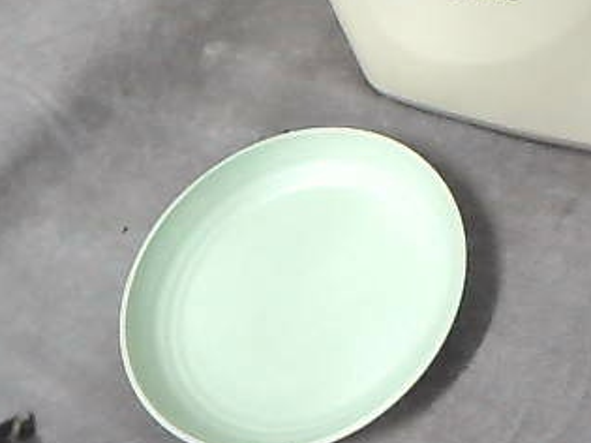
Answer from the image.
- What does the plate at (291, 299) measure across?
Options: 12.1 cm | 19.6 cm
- 19.6 cm
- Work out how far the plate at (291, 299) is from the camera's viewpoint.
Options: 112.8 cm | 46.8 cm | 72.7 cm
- 46.8 cm
